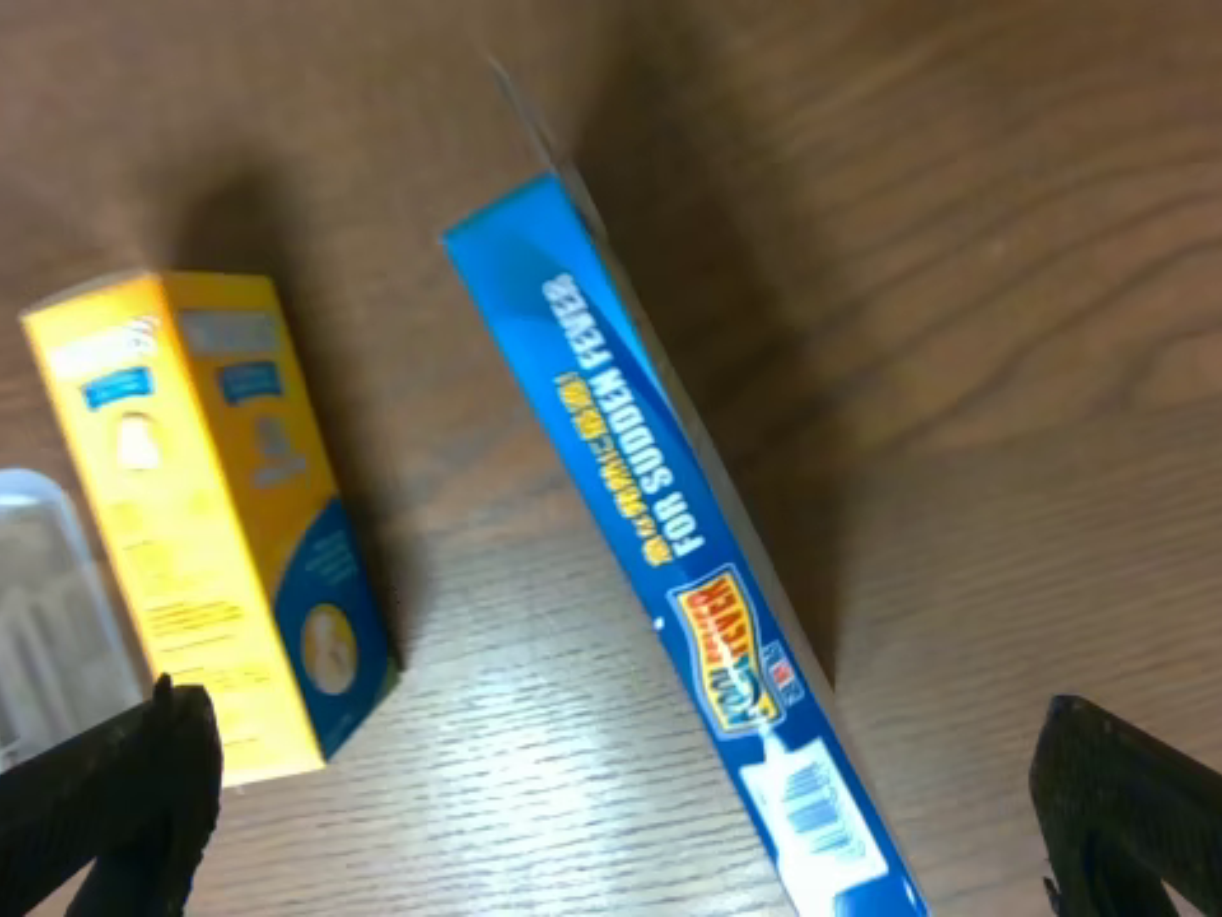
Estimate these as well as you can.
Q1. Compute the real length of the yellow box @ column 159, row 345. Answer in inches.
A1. About 5.5 inches

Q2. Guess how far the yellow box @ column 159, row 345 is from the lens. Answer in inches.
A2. About 8.4 inches

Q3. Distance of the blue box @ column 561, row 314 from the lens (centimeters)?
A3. About 15.8 centimeters

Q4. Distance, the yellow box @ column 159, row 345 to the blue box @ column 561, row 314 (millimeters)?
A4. About 123 millimeters

